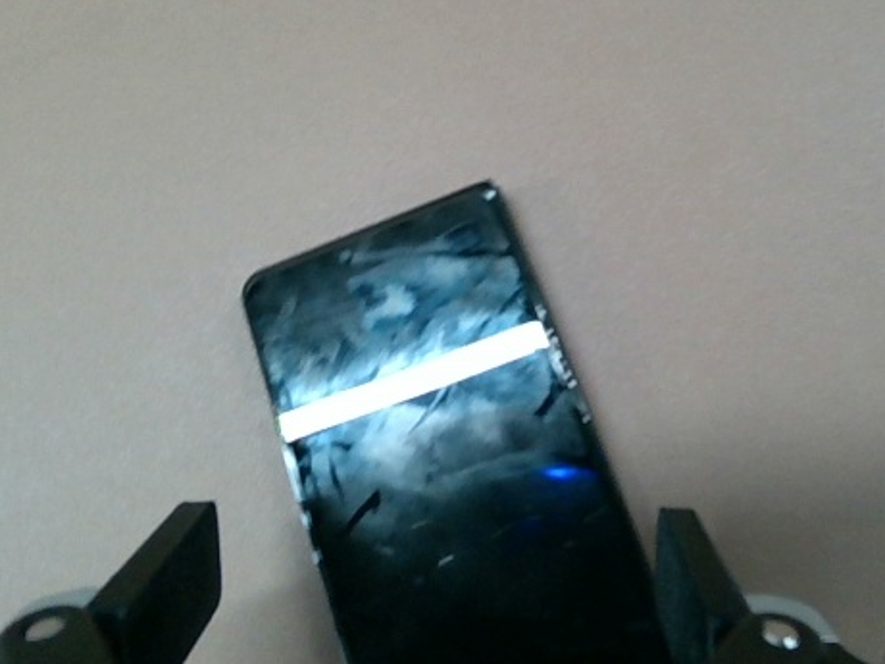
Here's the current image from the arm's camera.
(1) how far is the phone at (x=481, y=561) away from the gripper tips
Options: 1.7 cm | 2.8 cm
Solution: 1.7 cm
